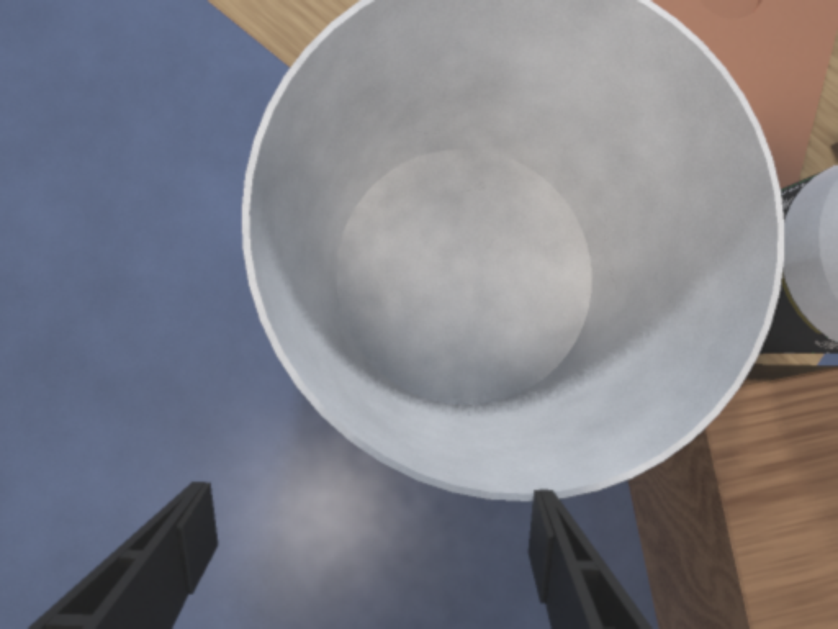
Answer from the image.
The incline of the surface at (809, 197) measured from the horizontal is 90 degrees.
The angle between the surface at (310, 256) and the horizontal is 80 degrees.
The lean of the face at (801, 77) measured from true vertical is 90 degrees.
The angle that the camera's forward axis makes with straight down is 6 degrees.
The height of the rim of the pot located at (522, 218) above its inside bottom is 9.8 centimetres.
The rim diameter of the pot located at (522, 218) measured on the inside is 14.7 centimetres.
